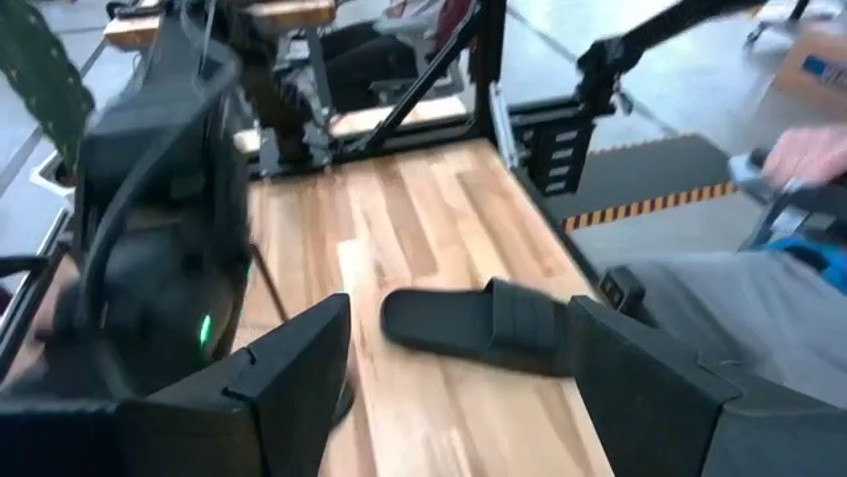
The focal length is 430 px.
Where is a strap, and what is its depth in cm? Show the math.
Pixel: (522, 305)
Edges: (492, 315), (553, 315)
Apparent size = 553 - 492 = 61 px
Real size ≈ 6.9 cm
Distance from the camera = focal length × real size / apparent size = 430 × 6.9 / 61 = 48.6 cm
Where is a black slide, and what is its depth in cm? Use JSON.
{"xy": [498, 325], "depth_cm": 46.9}
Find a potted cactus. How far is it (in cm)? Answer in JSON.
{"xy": [40, 70], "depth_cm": 49.0}
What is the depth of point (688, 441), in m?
0.063
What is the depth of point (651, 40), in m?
0.680
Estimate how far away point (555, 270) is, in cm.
60.6
